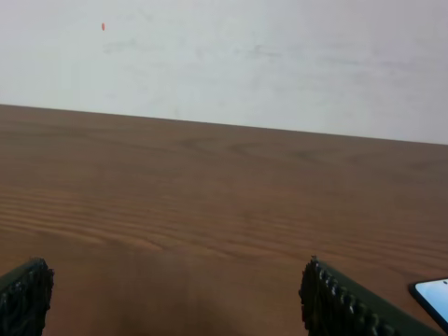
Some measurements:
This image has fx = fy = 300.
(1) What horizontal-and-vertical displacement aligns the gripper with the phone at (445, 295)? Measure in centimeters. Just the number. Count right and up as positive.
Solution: 24.8, -15.7
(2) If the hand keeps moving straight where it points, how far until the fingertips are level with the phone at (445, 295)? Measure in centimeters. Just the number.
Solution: 12.9
